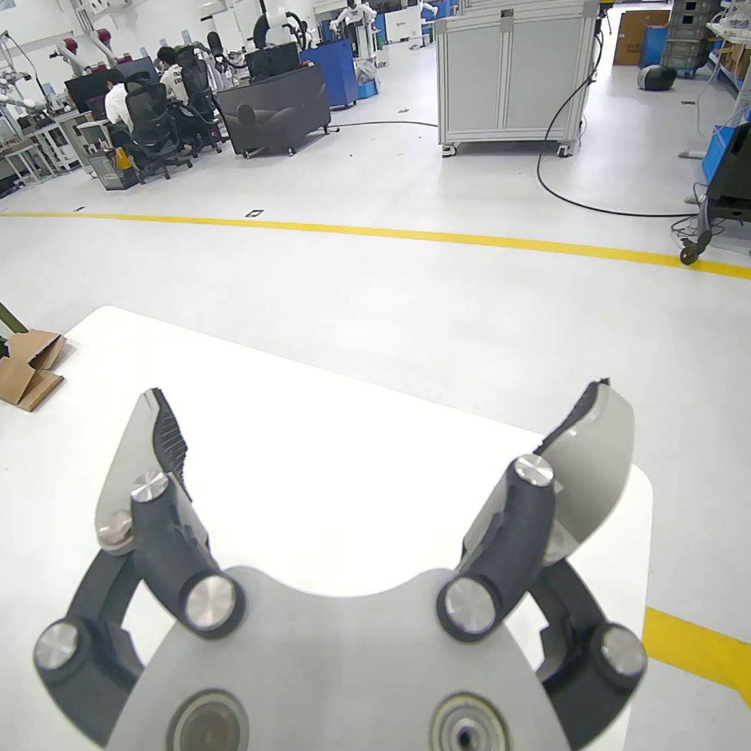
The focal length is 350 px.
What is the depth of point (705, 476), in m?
0.831
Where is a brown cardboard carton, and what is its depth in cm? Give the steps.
Location: (22, 379)
Opposite edges: (5, 400), (54, 333)
Apparent span = sqrt((54 - 5)^2 + (400 - 333)^2) = 83 px
True span: about 14.9 cm
Depth = focal length * true span / apparent span = 350 * 14.9 / 83 = 62.8 cm
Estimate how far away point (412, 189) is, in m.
2.323
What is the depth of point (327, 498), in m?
0.374
